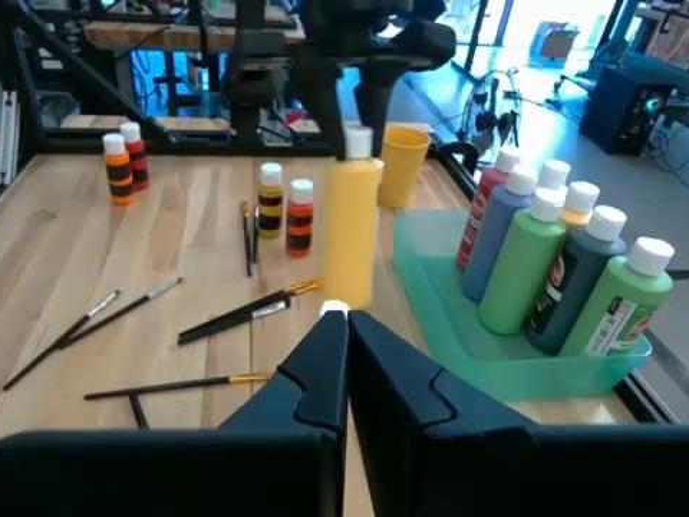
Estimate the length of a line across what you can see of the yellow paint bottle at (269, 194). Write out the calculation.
Actual size ~ 10.0 cm
Endpoints: (269, 162), (269, 237)
Apparent size = 237 - 162 = 75 px
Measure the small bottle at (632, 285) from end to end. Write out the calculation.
Actual size ~ 11.2 cm
Endpoints: (595, 355), (658, 240)
Apparent size = sqrt((658 - 595)**2 + (355 - 240)**2) = 131 px
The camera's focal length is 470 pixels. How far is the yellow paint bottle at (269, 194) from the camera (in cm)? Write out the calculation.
Distance from the camera = focal length * actual size / apparent size = 470 * 10.0 / 75 = 62.7 cm
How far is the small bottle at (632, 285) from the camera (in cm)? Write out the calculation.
Distance from the camera = focal length * actual size / apparent size = 470 * 11.2 / 131 = 40.2 cm
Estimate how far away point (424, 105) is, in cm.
347.5
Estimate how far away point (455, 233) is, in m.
0.605
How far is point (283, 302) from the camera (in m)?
0.524
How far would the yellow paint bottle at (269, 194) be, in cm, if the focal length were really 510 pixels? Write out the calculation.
Distance from the camera = focal length * actual size / apparent size = 510 * 10.0 / 75 = 68.0 cm
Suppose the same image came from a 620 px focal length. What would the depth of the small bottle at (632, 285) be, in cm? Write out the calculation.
Distance from the camera = focal length * actual size / apparent size = 620 * 11.2 / 131 = 53.0 cm
